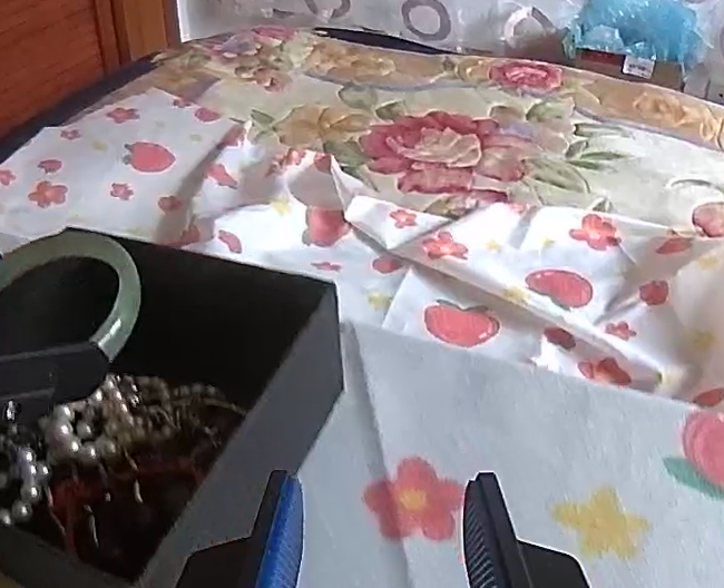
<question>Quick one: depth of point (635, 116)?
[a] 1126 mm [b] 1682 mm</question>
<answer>[a]</answer>
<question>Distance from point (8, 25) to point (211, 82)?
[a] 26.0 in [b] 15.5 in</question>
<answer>[b]</answer>
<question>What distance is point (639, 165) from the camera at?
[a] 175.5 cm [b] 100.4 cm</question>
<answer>[b]</answer>
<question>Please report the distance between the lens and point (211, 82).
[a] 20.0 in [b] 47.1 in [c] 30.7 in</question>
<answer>[b]</answer>
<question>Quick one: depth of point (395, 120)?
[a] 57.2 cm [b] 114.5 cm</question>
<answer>[b]</answer>
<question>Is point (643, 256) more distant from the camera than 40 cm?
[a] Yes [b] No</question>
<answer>[a]</answer>
